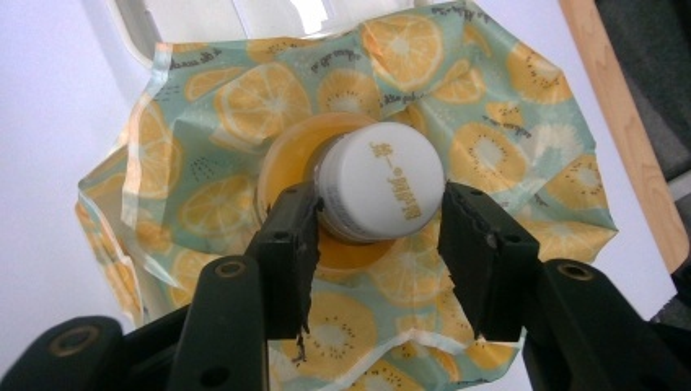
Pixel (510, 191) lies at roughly 205 millimetres from the camera.
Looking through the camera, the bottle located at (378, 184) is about 93 millimetres away.
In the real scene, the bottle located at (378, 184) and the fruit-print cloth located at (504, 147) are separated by 151 millimetres, point to point.
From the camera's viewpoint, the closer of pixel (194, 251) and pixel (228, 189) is pixel (194, 251).
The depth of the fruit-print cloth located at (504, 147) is 213 millimetres.
